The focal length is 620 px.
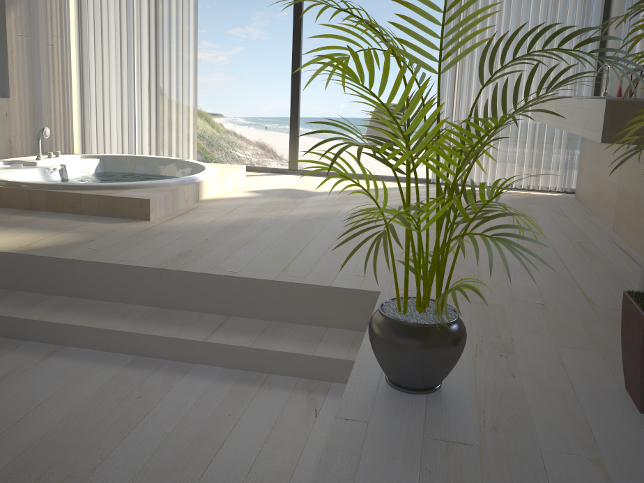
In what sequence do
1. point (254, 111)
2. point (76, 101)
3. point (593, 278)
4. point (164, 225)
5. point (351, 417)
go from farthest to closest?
1. point (254, 111)
2. point (76, 101)
3. point (164, 225)
4. point (593, 278)
5. point (351, 417)

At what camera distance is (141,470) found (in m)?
1.72

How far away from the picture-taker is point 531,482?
1.29 m

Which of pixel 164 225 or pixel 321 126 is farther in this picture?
pixel 321 126

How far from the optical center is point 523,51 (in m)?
4.75

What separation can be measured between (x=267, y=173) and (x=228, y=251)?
2680 mm

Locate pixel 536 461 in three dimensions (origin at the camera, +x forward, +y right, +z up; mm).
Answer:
(1366, 463, -474)

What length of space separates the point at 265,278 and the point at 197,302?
1.02 feet

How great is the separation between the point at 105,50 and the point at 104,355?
3.92 meters

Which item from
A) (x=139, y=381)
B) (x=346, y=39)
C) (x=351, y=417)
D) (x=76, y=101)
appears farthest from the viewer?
(x=76, y=101)

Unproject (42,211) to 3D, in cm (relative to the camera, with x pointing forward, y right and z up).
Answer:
(358, -162, 17)

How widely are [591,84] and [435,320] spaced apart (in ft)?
12.7

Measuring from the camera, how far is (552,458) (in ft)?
4.53

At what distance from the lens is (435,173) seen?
4.84 feet

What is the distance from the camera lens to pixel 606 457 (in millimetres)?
1392

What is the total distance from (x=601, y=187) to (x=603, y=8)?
161 centimetres

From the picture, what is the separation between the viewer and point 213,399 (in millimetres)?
2104

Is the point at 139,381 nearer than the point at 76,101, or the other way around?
the point at 139,381

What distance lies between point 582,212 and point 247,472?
10.9 ft

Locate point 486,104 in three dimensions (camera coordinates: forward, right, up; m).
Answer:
(1.59, 0.43, 0.36)

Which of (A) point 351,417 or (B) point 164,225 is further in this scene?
(B) point 164,225

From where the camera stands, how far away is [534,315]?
2243 millimetres

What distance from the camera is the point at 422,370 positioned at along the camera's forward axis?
156cm
